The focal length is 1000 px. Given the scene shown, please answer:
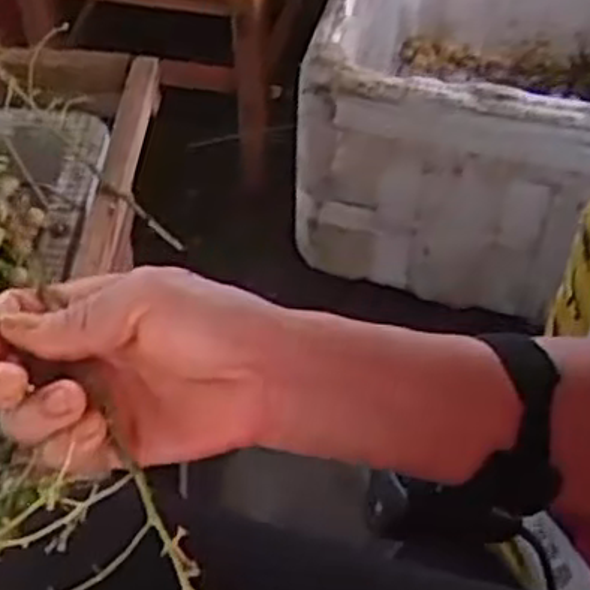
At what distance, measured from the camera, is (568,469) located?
41.9 cm

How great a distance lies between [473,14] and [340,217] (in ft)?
1.27

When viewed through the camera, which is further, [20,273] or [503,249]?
[503,249]

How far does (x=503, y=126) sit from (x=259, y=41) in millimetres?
341

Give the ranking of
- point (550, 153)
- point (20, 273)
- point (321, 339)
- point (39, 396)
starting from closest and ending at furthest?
point (39, 396)
point (321, 339)
point (20, 273)
point (550, 153)

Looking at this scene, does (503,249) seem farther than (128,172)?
Yes

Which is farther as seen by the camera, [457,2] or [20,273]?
[457,2]

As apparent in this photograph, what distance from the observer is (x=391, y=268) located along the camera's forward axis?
1.10 m

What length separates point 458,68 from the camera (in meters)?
1.28

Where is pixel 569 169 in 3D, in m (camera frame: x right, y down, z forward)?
(0.239, -0.109, 0.879)

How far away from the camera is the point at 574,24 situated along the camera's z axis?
123.9cm

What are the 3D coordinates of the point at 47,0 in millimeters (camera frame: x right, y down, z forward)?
(-279, -331, 1105)

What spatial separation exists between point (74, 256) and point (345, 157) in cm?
30.8

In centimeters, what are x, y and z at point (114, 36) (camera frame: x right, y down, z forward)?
(-20.7, -29.6, 113.0)

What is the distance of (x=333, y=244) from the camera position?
1088mm

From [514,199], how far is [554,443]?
558 millimetres

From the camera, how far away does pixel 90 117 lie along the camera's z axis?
87.1 cm

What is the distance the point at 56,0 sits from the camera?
110.7 centimetres

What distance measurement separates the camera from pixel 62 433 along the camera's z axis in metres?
0.34

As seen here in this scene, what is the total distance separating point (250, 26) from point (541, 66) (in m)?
0.42

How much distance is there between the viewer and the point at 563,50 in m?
1.27

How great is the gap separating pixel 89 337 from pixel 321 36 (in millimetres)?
654

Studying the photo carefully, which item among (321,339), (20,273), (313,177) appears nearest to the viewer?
(321,339)
